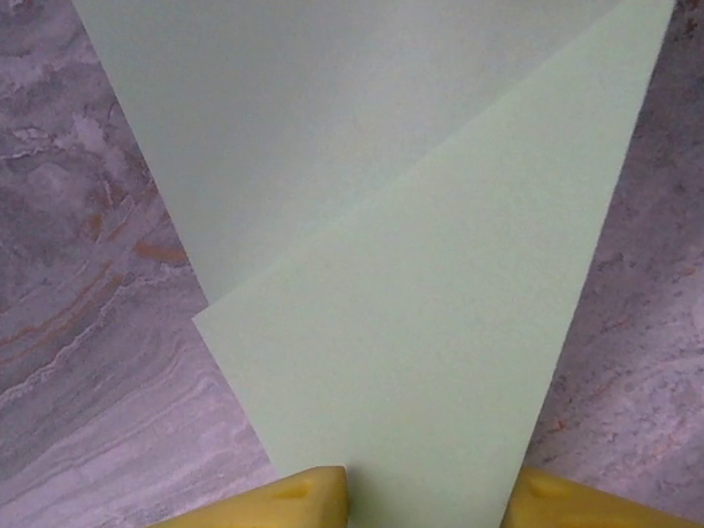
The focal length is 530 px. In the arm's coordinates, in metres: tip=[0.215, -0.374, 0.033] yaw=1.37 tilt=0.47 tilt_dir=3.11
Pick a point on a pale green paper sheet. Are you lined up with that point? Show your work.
Pale green paper sheet: at (362, 363)
Going straight down, the gripper lands at: (415, 494)
Gap right in the picture ~ -0.011 m
Gap up in the picture ~ 0.022 m
Picture right, in the arm's axes = (cos(yaw), sin(yaw)) = (cos(1.37), sin(1.37)) = (0.199, 0.980)
Picture up, in the arm's axes = (-sin(yaw), cos(yaw)) = (-0.980, 0.199)
Move = gap right * picture right + gap up * picture up = -0.011 * (0.199, 0.980) + 0.022 * (-0.980, 0.199) = (-0.024, -0.006) m
Goal = tip + move = (0.215, -0.374) + (-0.024, -0.006) = (0.191, -0.380) m
Length of the move = sqrt((-0.024)**2 + (-0.006)**2) = 0.025 m
Lined up (within 0.02 m)? 0.025 >= 0.02, so no
